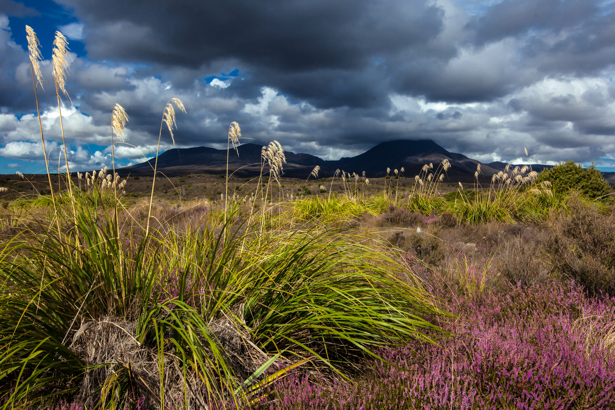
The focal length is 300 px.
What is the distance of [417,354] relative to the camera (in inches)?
83.2

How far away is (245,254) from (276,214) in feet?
7.17

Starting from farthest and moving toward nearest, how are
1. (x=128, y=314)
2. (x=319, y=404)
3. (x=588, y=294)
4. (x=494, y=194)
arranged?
(x=494, y=194) > (x=588, y=294) > (x=128, y=314) > (x=319, y=404)

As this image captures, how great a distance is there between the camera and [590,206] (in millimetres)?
5805

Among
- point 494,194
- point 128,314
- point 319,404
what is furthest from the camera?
point 494,194

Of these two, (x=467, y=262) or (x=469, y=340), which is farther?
(x=467, y=262)

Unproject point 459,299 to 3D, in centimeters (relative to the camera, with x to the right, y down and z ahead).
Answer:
(157, 98, 313)

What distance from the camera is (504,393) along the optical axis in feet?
5.75

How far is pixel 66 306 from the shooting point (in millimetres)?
2102

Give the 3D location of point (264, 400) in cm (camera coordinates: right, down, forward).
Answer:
(-26, 121, 188)

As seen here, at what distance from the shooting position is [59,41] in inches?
89.7

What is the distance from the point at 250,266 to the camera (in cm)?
235

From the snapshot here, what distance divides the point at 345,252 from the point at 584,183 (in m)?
12.0

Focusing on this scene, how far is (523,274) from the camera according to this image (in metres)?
3.68

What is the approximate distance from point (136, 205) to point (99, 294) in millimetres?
8370

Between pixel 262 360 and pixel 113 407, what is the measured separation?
88 centimetres

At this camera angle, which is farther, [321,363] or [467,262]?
[467,262]

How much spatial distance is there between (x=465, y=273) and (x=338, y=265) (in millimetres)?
1640

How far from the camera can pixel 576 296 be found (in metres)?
3.02

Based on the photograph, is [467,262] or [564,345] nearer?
[564,345]

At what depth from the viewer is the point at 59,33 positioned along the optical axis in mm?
2305

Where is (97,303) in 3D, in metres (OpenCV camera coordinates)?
(-1.46, 0.69, 2.10)

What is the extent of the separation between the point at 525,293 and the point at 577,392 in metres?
1.71
